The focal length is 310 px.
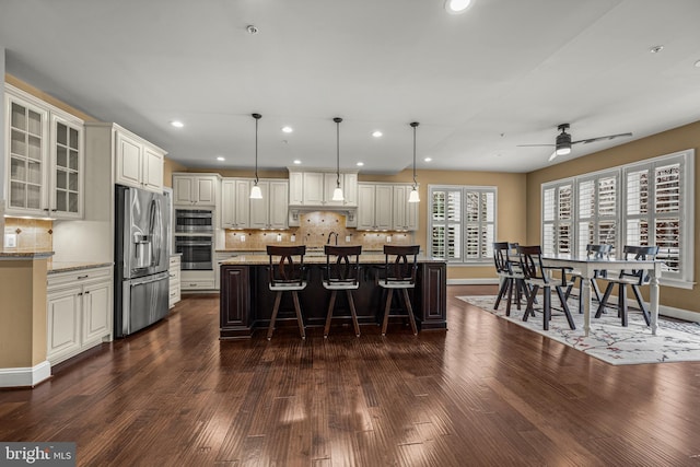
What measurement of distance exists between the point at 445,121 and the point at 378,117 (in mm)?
942

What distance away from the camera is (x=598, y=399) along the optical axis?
87.9 inches

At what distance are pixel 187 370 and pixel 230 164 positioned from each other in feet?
16.2

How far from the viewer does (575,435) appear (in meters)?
1.82

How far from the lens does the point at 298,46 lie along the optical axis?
253 centimetres

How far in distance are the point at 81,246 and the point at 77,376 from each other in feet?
5.06

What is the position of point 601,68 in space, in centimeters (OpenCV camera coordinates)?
(240, -158, 298)

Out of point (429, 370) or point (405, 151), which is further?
point (405, 151)

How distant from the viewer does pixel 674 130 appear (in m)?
4.73

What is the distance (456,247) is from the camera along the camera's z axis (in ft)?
25.1

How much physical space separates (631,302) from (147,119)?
802 centimetres

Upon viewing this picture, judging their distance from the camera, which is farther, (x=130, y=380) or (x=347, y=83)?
(x=347, y=83)

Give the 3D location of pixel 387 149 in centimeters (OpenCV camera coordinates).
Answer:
(67, -149, 550)

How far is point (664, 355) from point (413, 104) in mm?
3655

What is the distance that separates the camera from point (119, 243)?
11.6 feet

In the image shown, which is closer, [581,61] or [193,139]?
[581,61]

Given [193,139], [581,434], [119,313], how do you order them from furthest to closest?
[193,139]
[119,313]
[581,434]

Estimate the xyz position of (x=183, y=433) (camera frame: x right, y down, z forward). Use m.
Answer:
(-0.98, 1.18, 1.83)

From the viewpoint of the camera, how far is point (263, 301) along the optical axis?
13.1ft

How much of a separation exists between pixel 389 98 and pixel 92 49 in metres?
2.75

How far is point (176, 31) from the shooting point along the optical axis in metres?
2.34

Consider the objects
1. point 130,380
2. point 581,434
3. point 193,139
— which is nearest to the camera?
point 581,434

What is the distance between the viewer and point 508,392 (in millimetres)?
2344
